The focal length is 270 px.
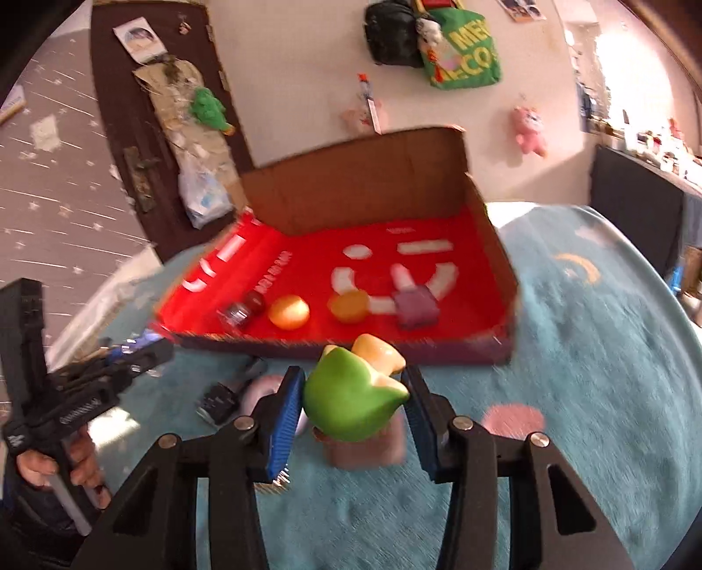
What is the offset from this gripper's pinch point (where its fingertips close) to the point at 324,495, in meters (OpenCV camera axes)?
(-0.018, 0.082, 0.006)

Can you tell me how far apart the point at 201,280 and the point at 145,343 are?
0.643ft

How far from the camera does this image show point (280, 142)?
118.6cm

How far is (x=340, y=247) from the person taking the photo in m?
0.368

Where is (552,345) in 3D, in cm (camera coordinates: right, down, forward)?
(15.9, 3.2, 16.9)

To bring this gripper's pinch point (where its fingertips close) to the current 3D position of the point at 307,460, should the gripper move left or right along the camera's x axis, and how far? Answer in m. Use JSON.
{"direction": "left", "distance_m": 0.031}

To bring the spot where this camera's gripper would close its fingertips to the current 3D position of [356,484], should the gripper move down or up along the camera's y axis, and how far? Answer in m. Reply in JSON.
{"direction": "down", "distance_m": 0.073}

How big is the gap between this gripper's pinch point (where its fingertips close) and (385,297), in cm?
14.5

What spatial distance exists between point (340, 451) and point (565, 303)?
23.2cm

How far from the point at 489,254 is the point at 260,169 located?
0.357 metres

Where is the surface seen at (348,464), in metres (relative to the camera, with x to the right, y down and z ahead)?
(-0.002, 0.095, 0.139)

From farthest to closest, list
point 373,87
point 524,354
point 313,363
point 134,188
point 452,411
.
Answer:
point 373,87 → point 134,188 → point 313,363 → point 524,354 → point 452,411

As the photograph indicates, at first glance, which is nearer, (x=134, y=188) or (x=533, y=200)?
(x=134, y=188)

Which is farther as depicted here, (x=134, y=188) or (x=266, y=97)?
(x=266, y=97)

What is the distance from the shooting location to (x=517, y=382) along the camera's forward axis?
0.521ft

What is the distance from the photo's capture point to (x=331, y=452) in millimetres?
146

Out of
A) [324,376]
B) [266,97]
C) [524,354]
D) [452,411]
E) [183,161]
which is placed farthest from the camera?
[266,97]

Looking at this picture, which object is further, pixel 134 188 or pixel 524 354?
pixel 134 188

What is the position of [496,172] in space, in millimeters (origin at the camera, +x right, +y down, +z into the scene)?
(692, -632, 1036)

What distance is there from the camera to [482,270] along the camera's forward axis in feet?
0.756

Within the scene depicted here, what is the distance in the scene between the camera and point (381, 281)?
286 mm

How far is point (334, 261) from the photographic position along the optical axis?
34.4 centimetres

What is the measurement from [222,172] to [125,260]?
629 mm

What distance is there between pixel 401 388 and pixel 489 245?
0.540 feet

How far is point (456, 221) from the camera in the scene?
340 mm

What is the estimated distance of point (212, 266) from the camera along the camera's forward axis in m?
0.350

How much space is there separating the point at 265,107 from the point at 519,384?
150.3cm
